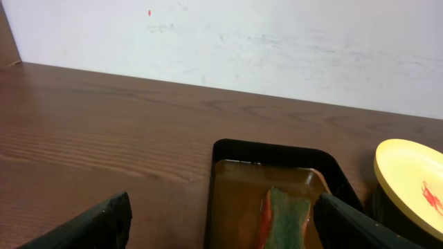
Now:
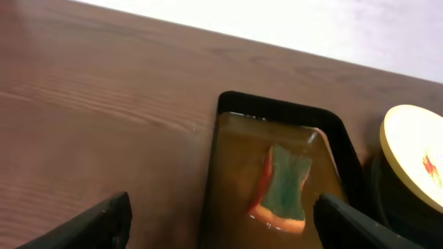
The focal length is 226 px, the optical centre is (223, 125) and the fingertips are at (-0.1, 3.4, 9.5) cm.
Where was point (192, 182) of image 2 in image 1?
[191, 234]
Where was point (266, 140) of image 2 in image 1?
[263, 184]
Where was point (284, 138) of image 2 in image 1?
[281, 181]
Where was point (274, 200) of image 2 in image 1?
[276, 245]
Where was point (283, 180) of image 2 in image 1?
[284, 224]
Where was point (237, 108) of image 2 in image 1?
[232, 155]
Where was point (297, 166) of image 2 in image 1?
[297, 208]
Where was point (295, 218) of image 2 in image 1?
out of view
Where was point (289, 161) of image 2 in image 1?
[288, 204]
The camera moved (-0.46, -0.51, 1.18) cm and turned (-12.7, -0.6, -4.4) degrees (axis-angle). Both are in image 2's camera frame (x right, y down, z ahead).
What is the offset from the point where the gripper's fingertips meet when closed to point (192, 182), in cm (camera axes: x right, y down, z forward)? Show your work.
In image 1: (191, 234)
Lens distortion: small
Without the rotation = (191, 234) rotated by (12.7, 0.6, 4.4) degrees = (190, 175)
Parallax in y = 175 − 182 = -7 px, too small to triangulate
Depth by eye ≈ 26.0 cm
Right of the camera ≈ -3.5 cm
Down from the camera ≈ 6.7 cm
From the fingertips = (right, down, depth) − fingertips = (-3.5, 6.7, 26.0) − (-0.1, 3.4, 9.5) = (-3.4, 3.3, 16.5) cm
Between the fingers? no
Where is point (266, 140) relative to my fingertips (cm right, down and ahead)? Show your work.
In image 1: (263, 184)
Lens distortion: small
Without the rotation = (263, 184) rotated by (12.7, 0.6, 4.4) degrees = (261, 136)
Parallax in x = 261 − 266 = -5 px, too small to triangulate
Depth by eye ≈ 32.5 cm
Right of the camera = (x − centre x) × depth / focal length = (266 − 223) × 32.5 / 226 = 6.2 cm
Down from the camera = (y − centre y) × depth / focal length = (140 − 125) × 32.5 / 226 = 2.2 cm
From the fingertips = (right, down, depth) − fingertips = (6.2, 2.2, 32.5) − (-0.1, 3.4, 9.5) = (6.3, -1.2, 23.0) cm
Between the fingers? no
